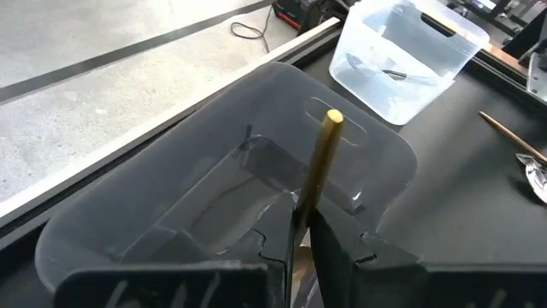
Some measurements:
Point column 82, row 50 is at a depth of 1352 millimeters.
In camera coordinates, point column 391, row 230 has a depth of 249 millimeters.
In this image, the depth of point column 26, row 148 is roughly 1009 millimeters.
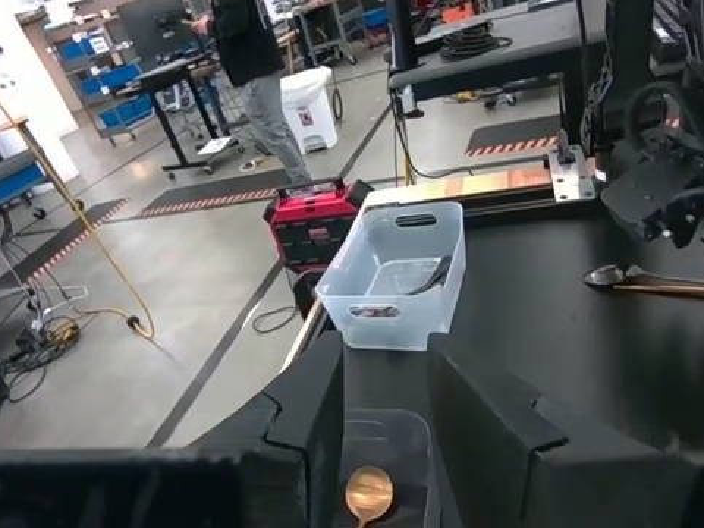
Point column 398, row 379 is at a depth of 487 millimeters.
In camera coordinates, point column 118, row 272 has a depth of 2991 millimeters.
In this image, the depth of point column 355, row 204 is roughly 2023 millimeters.
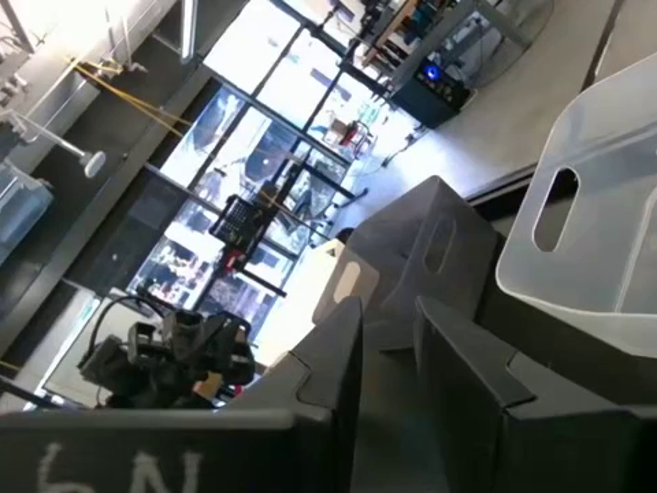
Point column 211, row 114 is at a depth of 4216 millimeters.
In camera coordinates, point column 496, row 411 has a depth of 62 millimeters.
In this image, the depth of point column 186, row 267 is roughly 4036 millimeters.
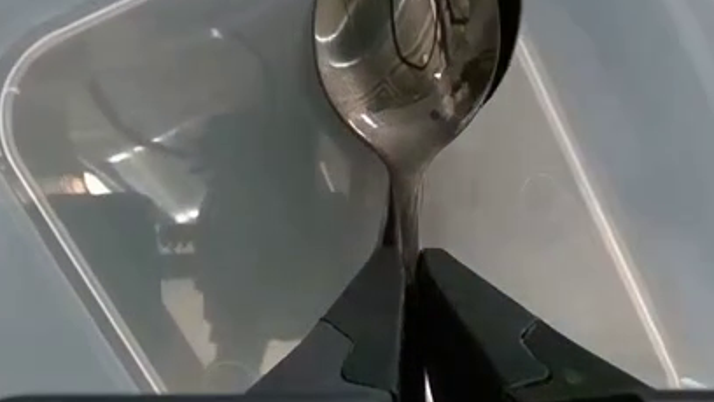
Point column 615, row 91 is at a depth of 150 millimeters.
In camera coordinates, point column 452, row 362 has a depth of 82 millimeters.
In this image, the depth of point column 676, row 315 is roughly 158 millimeters.
